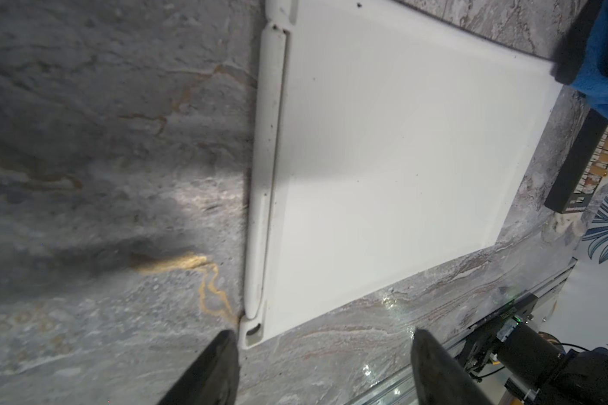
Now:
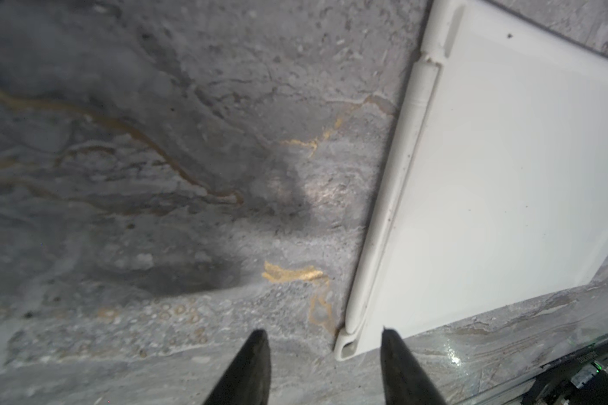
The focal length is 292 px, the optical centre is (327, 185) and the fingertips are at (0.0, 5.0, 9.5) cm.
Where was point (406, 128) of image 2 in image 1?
[264, 98]
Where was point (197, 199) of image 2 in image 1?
[16, 186]
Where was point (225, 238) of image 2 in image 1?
[68, 229]
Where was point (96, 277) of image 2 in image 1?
out of view
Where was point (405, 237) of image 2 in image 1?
[292, 214]
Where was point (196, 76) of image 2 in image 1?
out of view
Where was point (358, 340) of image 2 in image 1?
[264, 325]
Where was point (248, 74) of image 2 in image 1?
[54, 40]
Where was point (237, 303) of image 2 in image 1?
[103, 302]
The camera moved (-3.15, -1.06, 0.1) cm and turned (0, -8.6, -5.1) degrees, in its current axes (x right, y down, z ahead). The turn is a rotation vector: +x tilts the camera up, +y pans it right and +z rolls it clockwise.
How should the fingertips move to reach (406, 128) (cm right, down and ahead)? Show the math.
Match in image 1: (264, 98)
Lens distortion: small
Without the rotation = (264, 98) rotated by (0, 8.6, 5.1) degrees = (316, 96)
Shift in x = 316 - 406 = -90 px
Pixels from centre = 316 - 327 = -11 px
Depth = (focal length * move right - pixels from centre * move ahead) / shift = (292 * (-3.15) - (-11) * 0.1) / (-90) = (-919.8 - (-1.1)) / (-90) = -918.7 / (-90) = 10.2 cm
Right of the camera = (x - centre x) * depth / focal length = (406 - 327) * 10.2 / 292 = 2.8 cm
Down from the camera = (y - centre y) * depth / focal length = (128 - 185) * 10.2 / 292 = -2.0 cm
Offset = (right, down, depth) - fingertips = (2.8, -2.0, 10.2) - (0.0, 5.0, 9.5) = (2.8, -7.0, 0.7) cm
Is that point where the fingertips would close? no
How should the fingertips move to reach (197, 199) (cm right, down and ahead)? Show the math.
Match in image 1: (16, 186)
Lens distortion: small
Without the rotation = (16, 186) rotated by (0, 8.6, 5.1) degrees = (98, 164)
Shift in x = 98 - 197 = -99 px
Pixels from centre = 98 - 327 = -229 px
Depth = (focal length * move right - pixels from centre * move ahead) / shift = (292 * (-3.15) - (-229) * 0.1) / (-99) = (-919.8 - (-22.9)) / (-99) = -896.9 / (-99) = 9.1 cm
Right of the camera = (x - centre x) * depth / focal length = (197 - 327) * 9.1 / 292 = -4.1 cm
Down from the camera = (y - centre y) * depth / focal length = (199 - 185) * 9.1 / 292 = 0.4 cm
Offset = (right, down, depth) - fingertips = (-4.1, 0.4, 9.1) - (0.0, 5.0, 9.5) = (-4.1, -4.6, -0.4) cm
Is that point where the fingertips would close? no
